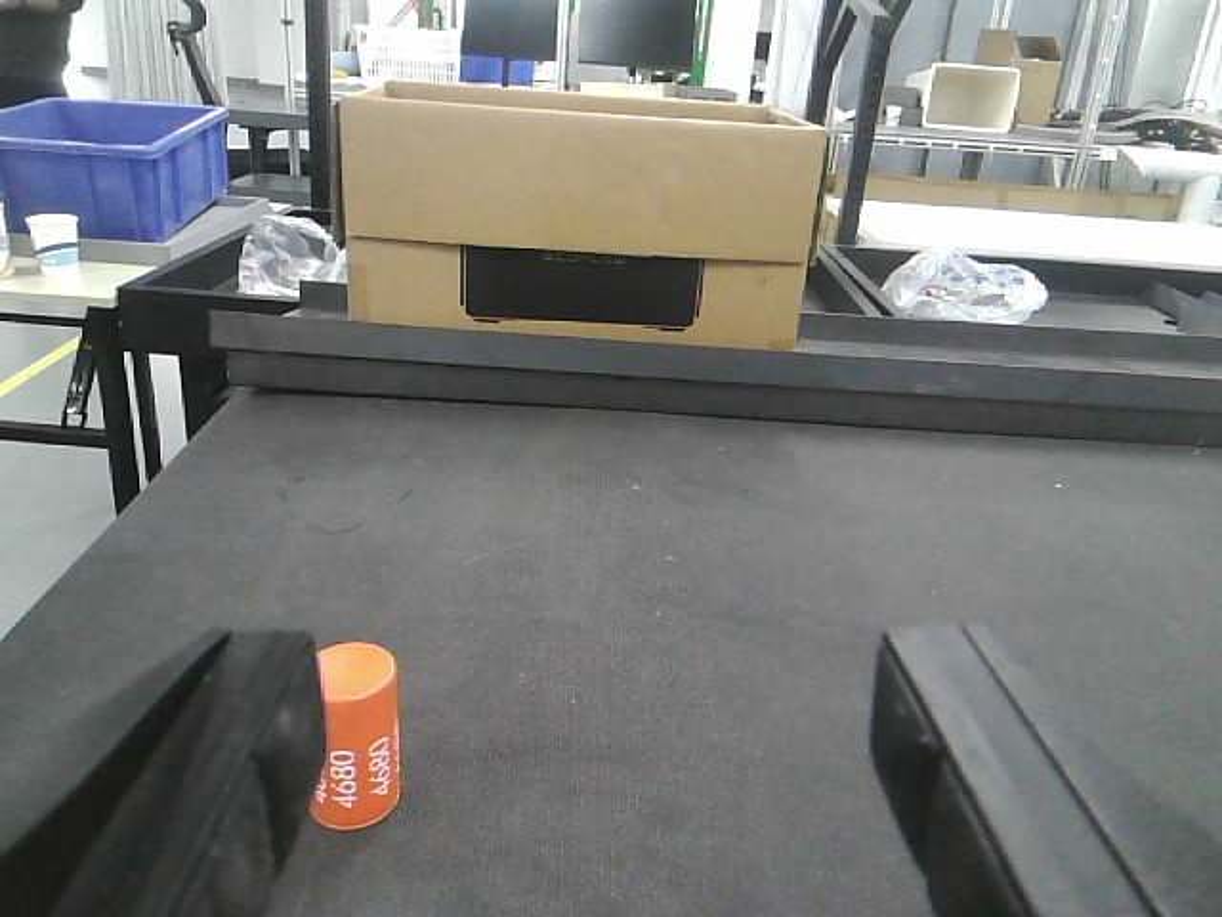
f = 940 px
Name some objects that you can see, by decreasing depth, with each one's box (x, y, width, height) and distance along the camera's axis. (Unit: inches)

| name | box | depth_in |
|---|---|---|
| clear plastic bag | [882, 248, 166, 77] | 65.6 |
| blue plastic crate | [0, 99, 227, 144] | 55.4 |
| clear plastic bag | [239, 214, 109, 84] | 54.5 |
| white paper cup | [27, 214, 53, 61] | 53.5 |
| brown cardboard box | [340, 82, 487, 268] | 35.4 |
| orange cylinder | [311, 642, 90, 187] | 17.9 |

